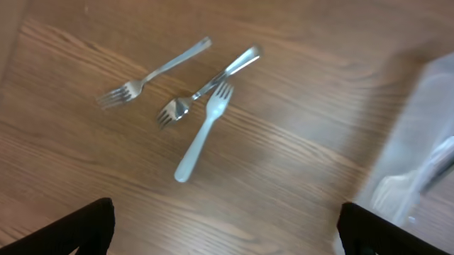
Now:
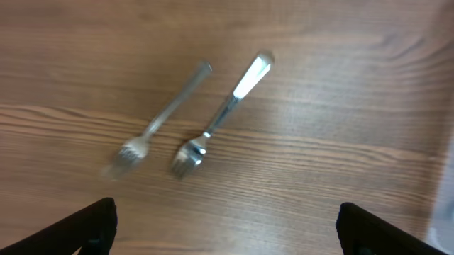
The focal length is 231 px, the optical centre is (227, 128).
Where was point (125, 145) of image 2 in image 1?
[124, 85]
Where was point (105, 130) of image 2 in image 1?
[111, 67]
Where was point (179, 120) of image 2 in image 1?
[174, 77]
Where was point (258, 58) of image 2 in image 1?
[251, 48]
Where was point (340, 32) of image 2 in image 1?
[317, 49]
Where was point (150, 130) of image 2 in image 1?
[146, 78]
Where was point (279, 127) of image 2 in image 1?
[250, 107]
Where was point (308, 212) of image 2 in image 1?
[252, 184]
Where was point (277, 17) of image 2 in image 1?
[274, 22]
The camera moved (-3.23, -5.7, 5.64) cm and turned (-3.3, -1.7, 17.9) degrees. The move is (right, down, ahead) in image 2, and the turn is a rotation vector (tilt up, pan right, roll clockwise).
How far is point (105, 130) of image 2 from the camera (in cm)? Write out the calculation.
Match in image 1: (111, 67)
Lens distortion: small
With the camera's turn undone = (111, 67) rotated by (3.3, 1.7, -17.9) degrees = (103, 92)
Shift in y = 92 − 130 = -38 px
Pixels from centre = 92 − 128 = -36 px
Depth = (focal length × move down − pixels from centre × move ahead) ÷ shift = (231 × (-5.7) − (-36) × 5.64) ÷ (-38) = (-1316.7 − (-203.04)) ÷ (-38) = -1113.66 ÷ (-38) = 29.3 cm
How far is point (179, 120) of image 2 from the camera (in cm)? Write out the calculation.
Match in image 1: (174, 77)
Lens distortion: small
With the camera's turn undone = (174, 77) rotated by (3.3, 1.7, -17.9) degrees = (165, 81)
Shift in y = 81 − 120 = -39 px
Pixels from centre = 81 − 128 = -47 px
Depth = (focal length × move down − pixels from centre × move ahead) ÷ shift = (231 × (-5.7) − (-47) × 5.64) ÷ (-39) = (-1316.7 − (-265.08)) ÷ (-39) = -1051.62 ÷ (-39) = 27.0 cm
